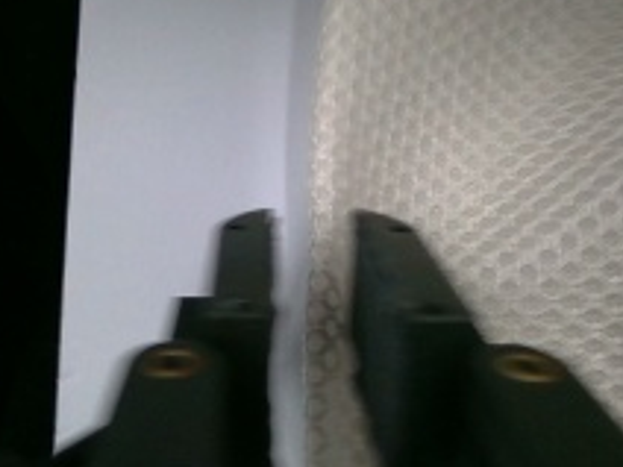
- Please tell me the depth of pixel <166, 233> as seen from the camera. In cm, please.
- 13.1 cm
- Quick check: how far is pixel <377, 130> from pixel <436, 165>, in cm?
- 1.4 cm
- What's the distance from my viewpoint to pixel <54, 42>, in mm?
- 263 mm
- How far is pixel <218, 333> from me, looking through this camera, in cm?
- 7.7 cm
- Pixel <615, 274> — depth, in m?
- 0.123 m
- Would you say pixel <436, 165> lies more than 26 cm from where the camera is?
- no
